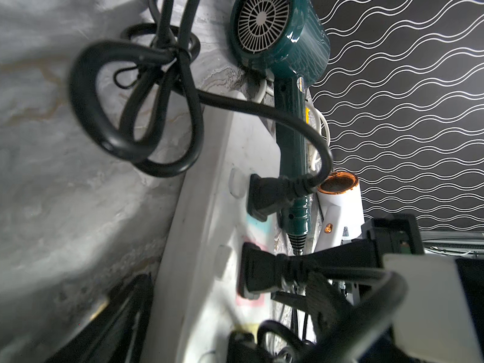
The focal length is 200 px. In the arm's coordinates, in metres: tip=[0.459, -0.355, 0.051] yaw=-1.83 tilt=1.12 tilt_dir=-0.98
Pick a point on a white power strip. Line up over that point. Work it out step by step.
White power strip: pixel (199, 309)
Going straight down, the gripper lands at: (219, 284)
Offset right in the image ≈ -0.013 m
Offset up in the image ≈ -0.007 m
Image right, in the arm's axes = (cos(yaw), sin(yaw)) = (cos(-1.83), sin(-1.83)) = (-0.256, -0.967)
Image up, in the arm's axes = (-sin(yaw), cos(yaw)) = (0.967, -0.256)
Move = offset right × image right + offset up × image up = -0.013 × (-0.256, -0.967) + (-0.007) × (0.967, -0.256) = (-0.003, 0.014) m
Target = tip + move = (0.459, -0.355) + (-0.003, 0.014) = (0.456, -0.341) m
Distance to move = √((-0.003)² + 0.014²) = 0.014 m
Lined up before moving (within 0.02 m)? 0.014 < 0.02, so yes
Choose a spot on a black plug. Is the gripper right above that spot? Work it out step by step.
Black plug: pixel (264, 198)
Going straight down, the gripper lands at: (219, 284)
Offset right in the image ≈ 0.033 m
Offset up in the image ≈ 0.043 m
Image right, in the arm's axes = (cos(yaw), sin(yaw)) = (cos(-1.83), sin(-1.83)) = (-0.256, -0.967)
Image up, in the arm's axes = (-sin(yaw), cos(yaw)) = (0.967, -0.256)
Move = offset right × image right + offset up × image up = 0.033 × (-0.256, -0.967) + 0.043 × (0.967, -0.256) = (0.033, -0.043) m
Target = tip + move = (0.459, -0.355) + (0.033, -0.043) = (0.492, -0.398) m
Distance to move = √(0.033² + (-0.043)²) = 0.054 m
Lined up (within 0.02 m)? 0.054 ≥ 0.02, so no
